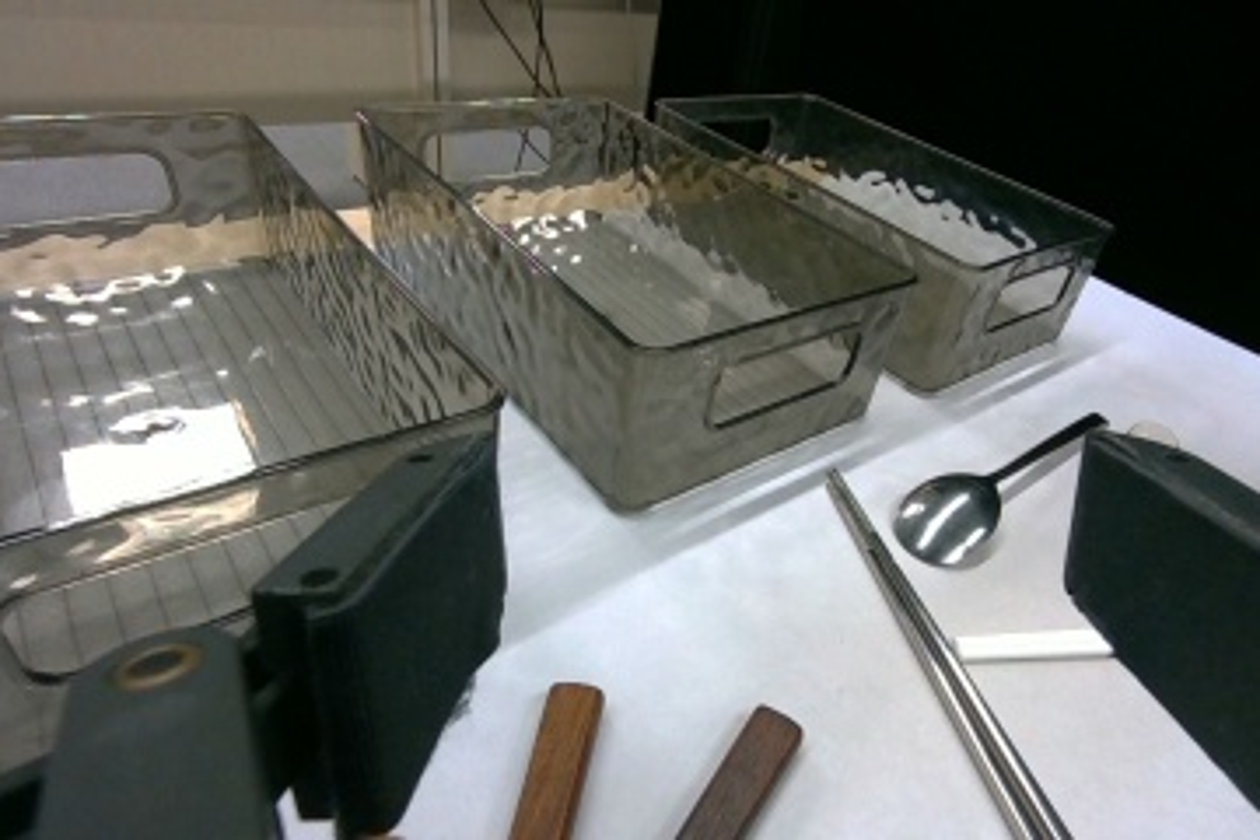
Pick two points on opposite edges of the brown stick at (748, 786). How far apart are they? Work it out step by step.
Physical size ≈ 1.5 cm
Edge pixels: (718, 768), (766, 797)
Size in the image = √((766 − 718)² + (797 − 768)²) = 56 px
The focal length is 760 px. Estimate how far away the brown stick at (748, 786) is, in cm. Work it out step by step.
Depth = focal length × physical size / size in the image = 760 × 1.5 / 56 = 20.4 cm
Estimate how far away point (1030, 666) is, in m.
0.270
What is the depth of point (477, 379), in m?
0.226
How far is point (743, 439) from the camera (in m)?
0.314
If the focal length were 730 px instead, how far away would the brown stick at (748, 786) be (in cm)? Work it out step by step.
Depth = focal length × physical size / size in the image = 730 × 1.5 / 56 = 19.6 cm
